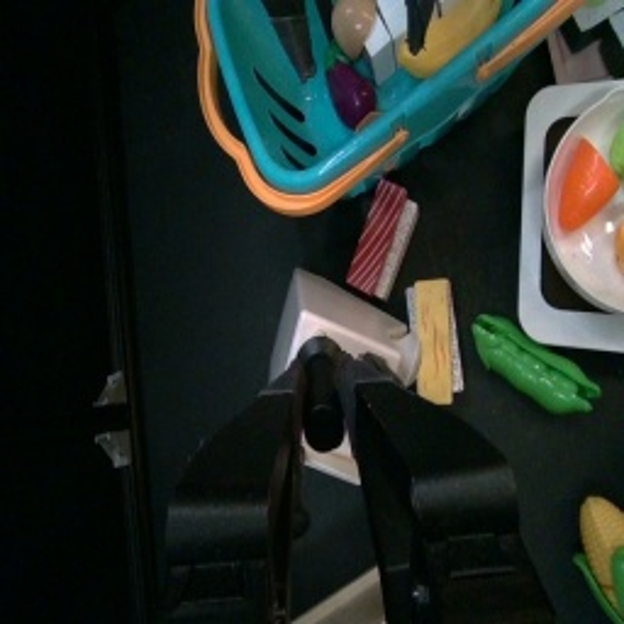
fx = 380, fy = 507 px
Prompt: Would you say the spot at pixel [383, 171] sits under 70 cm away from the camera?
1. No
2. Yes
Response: 2

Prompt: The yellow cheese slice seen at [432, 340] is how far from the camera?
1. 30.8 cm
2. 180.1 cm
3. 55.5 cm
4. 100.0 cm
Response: 1

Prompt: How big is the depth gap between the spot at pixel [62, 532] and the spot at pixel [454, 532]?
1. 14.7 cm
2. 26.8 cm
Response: 2

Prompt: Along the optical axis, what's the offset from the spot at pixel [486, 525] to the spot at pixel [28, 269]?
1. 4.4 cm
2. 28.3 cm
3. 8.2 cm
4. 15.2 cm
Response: 2

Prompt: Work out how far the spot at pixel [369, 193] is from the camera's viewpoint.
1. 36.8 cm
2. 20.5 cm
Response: 1

